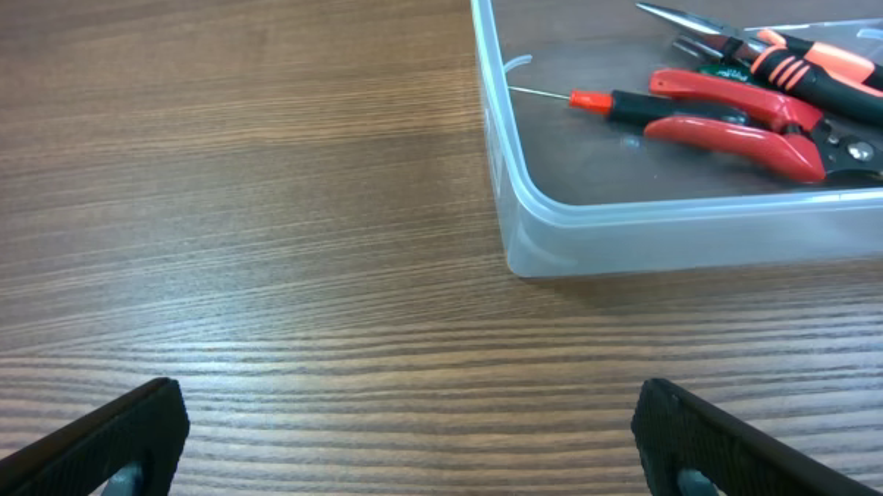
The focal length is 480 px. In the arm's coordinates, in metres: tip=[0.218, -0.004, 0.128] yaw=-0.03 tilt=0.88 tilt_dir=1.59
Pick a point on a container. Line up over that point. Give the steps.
Container: at (571, 38)
Going straight down, the gripper lands at: (429, 428)
Error right in the image ≈ 0.099 m
Error up in the image ≈ 0.246 m
Image right, in the arm's axes = (cos(yaw), sin(yaw)) = (cos(-0.03), sin(-0.03)) = (1.000, -0.030)
Image up, in the arm's axes = (-sin(yaw), cos(yaw)) = (0.030, 1.000)
Move = error right * image right + error up * image up = 0.099 * (1.000, -0.030) + 0.246 * (0.030, 1.000) = (0.106, 0.243) m
Goal = tip + move = (0.218, -0.004) + (0.106, 0.243) = (0.324, 0.239) m
Length of the move = sqrt(0.106^2 + 0.243^2) = 0.265 m
Lined up before the move (within 0.02 m)? 0.265 >= 0.02, so no
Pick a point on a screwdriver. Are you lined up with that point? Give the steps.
Screwdriver: at (627, 107)
Going straight down, the gripper lands at: (429, 428)
Error right in the image ≈ 0.115 m
Error up in the image ≈ 0.170 m
Image right, in the arm's axes = (cos(yaw), sin(yaw)) = (cos(-0.03), sin(-0.03)) = (1.000, -0.030)
Image up, in the arm's axes = (-sin(yaw), cos(yaw)) = (0.030, 1.000)
Move = error right * image right + error up * image up = 0.115 * (1.000, -0.030) + 0.170 * (0.030, 1.000) = (0.120, 0.167) m
Goal = tip + move = (0.218, -0.004) + (0.120, 0.167) = (0.338, 0.163) m
Length of the move = sqrt(0.120^2 + 0.167^2) = 0.206 m
Lined up (within 0.02 m)? 0.206 >= 0.02, so no
